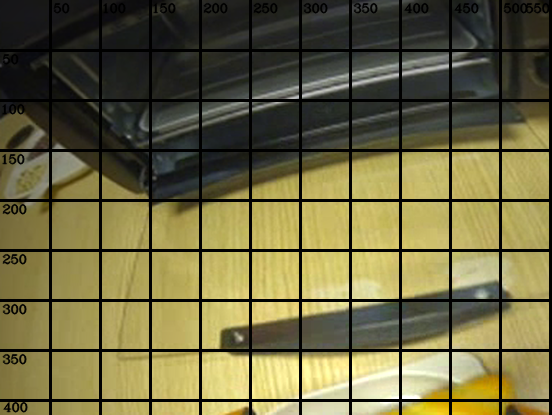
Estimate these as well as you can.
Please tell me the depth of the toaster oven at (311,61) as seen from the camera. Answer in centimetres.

32.3 centimetres

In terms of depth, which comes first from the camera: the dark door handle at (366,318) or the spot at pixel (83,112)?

The dark door handle at (366,318)

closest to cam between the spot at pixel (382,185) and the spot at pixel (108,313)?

The spot at pixel (382,185)

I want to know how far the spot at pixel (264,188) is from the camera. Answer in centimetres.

35.9 centimetres

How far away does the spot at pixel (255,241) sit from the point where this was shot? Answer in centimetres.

33.7 centimetres

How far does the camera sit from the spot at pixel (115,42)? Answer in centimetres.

33.4 centimetres

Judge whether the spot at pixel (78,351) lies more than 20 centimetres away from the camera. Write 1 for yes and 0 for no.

1

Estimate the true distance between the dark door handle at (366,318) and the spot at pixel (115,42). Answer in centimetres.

29.5 centimetres

